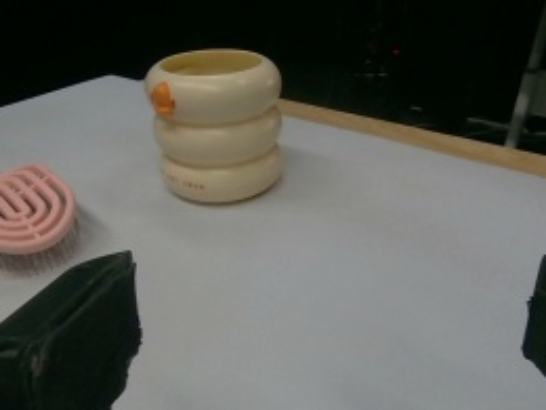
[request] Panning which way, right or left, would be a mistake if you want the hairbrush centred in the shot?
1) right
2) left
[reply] 1)
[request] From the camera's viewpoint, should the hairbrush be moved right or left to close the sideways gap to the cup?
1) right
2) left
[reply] 1)
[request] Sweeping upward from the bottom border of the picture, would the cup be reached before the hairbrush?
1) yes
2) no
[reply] 2)
